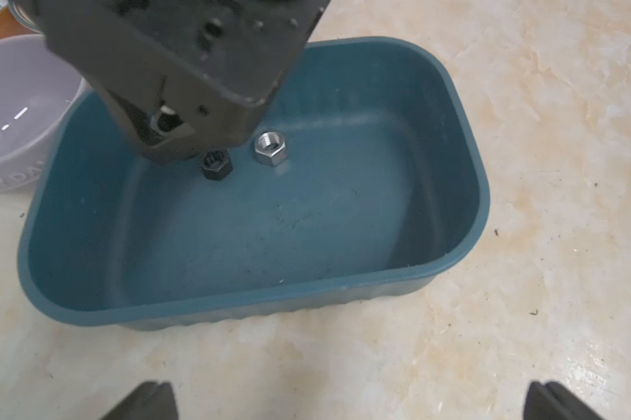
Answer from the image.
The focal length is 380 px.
Tell me: right or left, which direction moves the gripper toward the silver nut at 269,145?
left
Is the robot hand farther left than the small black nut at 217,164?
No.
would the gripper's fingertips end up short of the silver nut at 269,145 after going 50 cm forward?
No.
